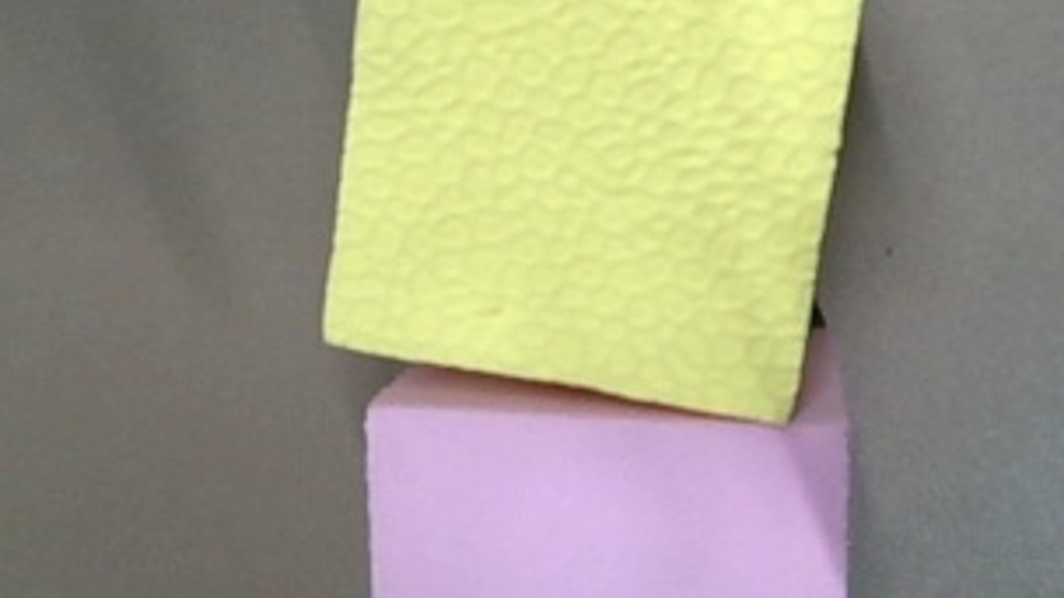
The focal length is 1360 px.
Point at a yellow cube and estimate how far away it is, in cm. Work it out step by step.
Pixel: (600, 85)
Opposite edges: (350, 111), (828, 181)
Span in the image = √((828 - 350)² + (181 - 111)²) = 483 px
Physical span ≈ 5.9 cm
Distance = focal length · physical span / span in the image = 1360 · 5.9 / 483 = 16.6 cm
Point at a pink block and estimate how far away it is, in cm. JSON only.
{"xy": [607, 578], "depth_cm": 17.6}
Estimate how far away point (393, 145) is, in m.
0.168
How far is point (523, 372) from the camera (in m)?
0.171
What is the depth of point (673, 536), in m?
0.174
